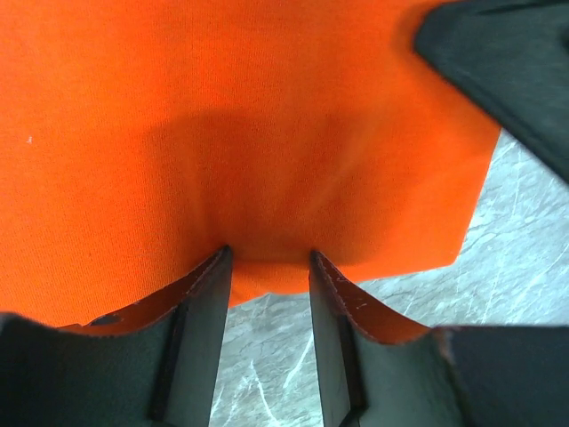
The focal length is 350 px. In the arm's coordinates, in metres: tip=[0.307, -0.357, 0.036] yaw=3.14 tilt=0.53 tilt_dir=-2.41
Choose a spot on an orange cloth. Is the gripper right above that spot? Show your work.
Orange cloth: at (172, 131)
Going straight down, the gripper lands at: (269, 257)
Error right in the image ~ -0.032 m
Error up in the image ~ 0.058 m
Image right, in the arm's axes = (cos(yaw), sin(yaw)) = (cos(3.14), sin(3.14)) = (-1.000, 0.002)
Image up, in the arm's axes = (-sin(yaw), cos(yaw)) = (-0.002, -1.000)
Move = error right * image right + error up * image up = -0.032 * (-1.000, 0.002) + 0.058 * (-0.002, -1.000) = (0.032, -0.058) m
New position = tip + move = (0.307, -0.357) + (0.032, -0.058) = (0.339, -0.415) m
Length of the move = sqrt(0.032**2 + (-0.058)**2) = 0.066 m
Lined up (within 0.02 m)? 0.066 >= 0.02, so no
